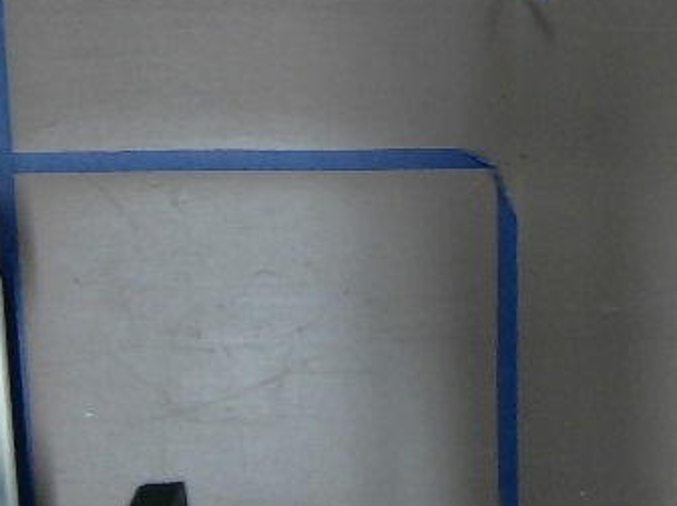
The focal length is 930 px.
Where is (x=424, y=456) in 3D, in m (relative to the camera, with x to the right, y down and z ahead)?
(0.043, 0.101, 0.473)

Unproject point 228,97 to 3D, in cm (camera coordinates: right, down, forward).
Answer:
(-5.2, -7.4, 44.2)

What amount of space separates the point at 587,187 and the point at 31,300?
0.905ft

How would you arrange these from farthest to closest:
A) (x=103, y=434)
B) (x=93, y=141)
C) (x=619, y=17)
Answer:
(x=103, y=434) → (x=93, y=141) → (x=619, y=17)

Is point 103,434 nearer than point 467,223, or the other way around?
point 467,223

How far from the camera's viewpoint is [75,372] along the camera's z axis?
0.48 m

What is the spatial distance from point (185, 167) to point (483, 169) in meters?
0.14

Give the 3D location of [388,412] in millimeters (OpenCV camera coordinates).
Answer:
(25, 79, 469)

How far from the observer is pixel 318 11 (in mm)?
430

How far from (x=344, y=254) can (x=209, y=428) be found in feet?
0.36

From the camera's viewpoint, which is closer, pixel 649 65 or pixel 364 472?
pixel 649 65

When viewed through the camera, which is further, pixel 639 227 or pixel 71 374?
pixel 71 374

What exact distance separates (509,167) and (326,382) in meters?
0.14

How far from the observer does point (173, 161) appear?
1.479ft

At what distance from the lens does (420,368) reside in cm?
46.3

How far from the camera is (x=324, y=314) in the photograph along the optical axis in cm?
46.1

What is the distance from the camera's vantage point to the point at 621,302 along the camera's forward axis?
0.45 meters

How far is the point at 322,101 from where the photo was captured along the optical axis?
17.29 inches

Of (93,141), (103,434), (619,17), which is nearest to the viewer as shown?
(619,17)

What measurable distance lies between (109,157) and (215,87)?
62 mm

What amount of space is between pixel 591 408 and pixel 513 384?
0.134 ft

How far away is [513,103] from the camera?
43.3cm

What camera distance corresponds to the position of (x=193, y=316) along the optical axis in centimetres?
46.6
